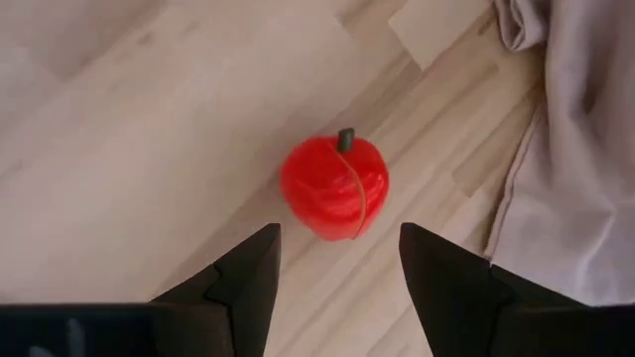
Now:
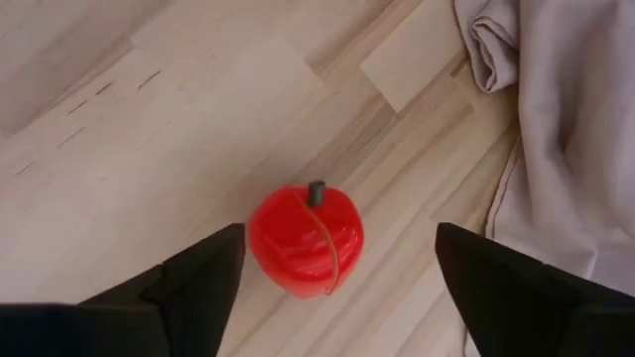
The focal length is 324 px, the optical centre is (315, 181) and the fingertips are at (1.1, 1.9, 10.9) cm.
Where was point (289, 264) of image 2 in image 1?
[320, 204]
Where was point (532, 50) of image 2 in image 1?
[564, 6]
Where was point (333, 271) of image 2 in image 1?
[361, 213]
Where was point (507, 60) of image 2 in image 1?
[537, 18]
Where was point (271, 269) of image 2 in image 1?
[302, 211]
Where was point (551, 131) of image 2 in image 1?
[577, 91]
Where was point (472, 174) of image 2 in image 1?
[495, 132]
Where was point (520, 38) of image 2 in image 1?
out of view
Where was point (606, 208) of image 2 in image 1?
[628, 173]
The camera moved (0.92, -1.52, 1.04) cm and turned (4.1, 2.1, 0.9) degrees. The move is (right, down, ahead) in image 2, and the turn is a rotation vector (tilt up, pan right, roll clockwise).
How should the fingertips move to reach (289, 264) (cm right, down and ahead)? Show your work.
In image 1: (320, 204)
Lens distortion: small
Without the rotation = (320, 204) rotated by (-4.1, -2.1, -0.9) degrees = (309, 227)
Shift in y = 227 − 264 = -37 px
Pixels from centre = 227 − 181 = 46 px
Depth = (focal length × move down − pixels from centre × move ahead) ÷ shift = (324 × (-1.52) − 46 × 1.04) ÷ (-37) = (-492.48 − 47.84) ÷ (-37) = -540.32 ÷ (-37) = 14.6 cm
Right of the camera = (x − centre x) × depth ÷ focal length = (289 − 315) × 14.6 ÷ 324 = -1.2 cm
Down from the camera = (y − centre y) × depth ÷ focal length = (264 − 181) × 14.6 ÷ 324 = 3.7 cm
From the fingertips = (right, down, depth) − fingertips = (-1.2, 3.7, 14.6) − (1.1, 1.9, 10.9) = (-2.3, 1.8, 3.7) cm
Between the fingers? no
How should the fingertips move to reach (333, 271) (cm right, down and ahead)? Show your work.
In image 1: (361, 213)
Lens distortion: small
Without the rotation = (361, 213) rotated by (-4.1, -2.1, -0.9) degrees = (350, 236)
Shift in y = 236 − 271 = -35 px
Pixels from centre = 236 − 181 = 55 px
Depth = (focal length × move down − pixels from centre × move ahead) ÷ shift = (324 × (-1.52) − 55 × 1.04) ÷ (-35) = (-492.48 − 57.2) ÷ (-35) = -549.68 ÷ (-35) = 15.7 cm
Right of the camera = (x − centre x) × depth ÷ focal length = (333 − 315) × 15.7 ÷ 324 = 0.9 cm
Down from the camera = (y − centre y) × depth ÷ focal length = (271 − 181) × 15.7 ÷ 324 = 4.4 cm
From the fingertips = (right, down, depth) − fingertips = (0.9, 4.4, 15.7) − (1.1, 1.9, 10.9) = (-0.2, 2.5, 4.8) cm
Between the fingers? no
